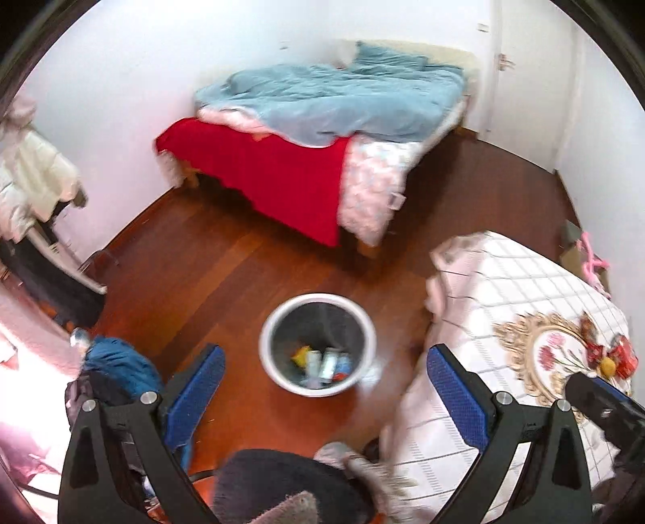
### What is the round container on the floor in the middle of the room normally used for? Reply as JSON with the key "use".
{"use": "holding rubbish"}

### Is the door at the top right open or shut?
The door is shut.

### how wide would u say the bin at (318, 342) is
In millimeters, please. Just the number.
254

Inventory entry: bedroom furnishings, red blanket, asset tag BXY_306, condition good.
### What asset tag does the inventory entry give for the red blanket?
Asset tag BXY_306

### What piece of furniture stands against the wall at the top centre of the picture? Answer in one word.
Bed

